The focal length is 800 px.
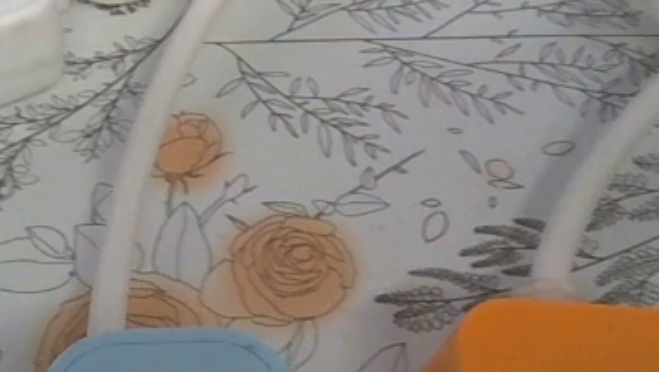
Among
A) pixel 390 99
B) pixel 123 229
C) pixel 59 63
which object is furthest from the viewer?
pixel 390 99

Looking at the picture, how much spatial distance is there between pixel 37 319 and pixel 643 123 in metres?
0.136

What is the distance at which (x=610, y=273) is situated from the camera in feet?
0.609

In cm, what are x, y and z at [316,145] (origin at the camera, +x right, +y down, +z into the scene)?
(-0.4, -0.9, 19.4)

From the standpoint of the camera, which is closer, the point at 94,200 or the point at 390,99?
the point at 94,200

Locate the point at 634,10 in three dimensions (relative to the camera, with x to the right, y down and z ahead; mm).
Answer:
(79, -47, 236)

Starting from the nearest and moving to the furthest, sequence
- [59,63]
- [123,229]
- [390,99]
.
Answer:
[123,229] < [59,63] < [390,99]

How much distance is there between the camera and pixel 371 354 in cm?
16.6

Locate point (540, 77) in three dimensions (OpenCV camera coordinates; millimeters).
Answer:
(51, -27, 216)

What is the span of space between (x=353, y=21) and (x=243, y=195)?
64 millimetres

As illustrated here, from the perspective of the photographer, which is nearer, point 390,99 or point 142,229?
point 142,229

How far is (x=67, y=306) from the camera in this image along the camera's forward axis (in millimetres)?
160

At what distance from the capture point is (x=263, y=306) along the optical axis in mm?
167

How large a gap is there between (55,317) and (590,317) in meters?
0.100

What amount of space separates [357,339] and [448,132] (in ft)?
0.199

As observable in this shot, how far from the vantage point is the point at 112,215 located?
0.544ft

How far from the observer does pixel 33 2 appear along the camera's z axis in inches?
6.60

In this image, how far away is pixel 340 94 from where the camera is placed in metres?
0.204

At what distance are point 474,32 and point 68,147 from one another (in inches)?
4.36

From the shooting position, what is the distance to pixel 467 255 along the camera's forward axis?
183 millimetres

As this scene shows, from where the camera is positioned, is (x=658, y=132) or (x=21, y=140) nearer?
(x=21, y=140)

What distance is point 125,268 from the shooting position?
161 millimetres
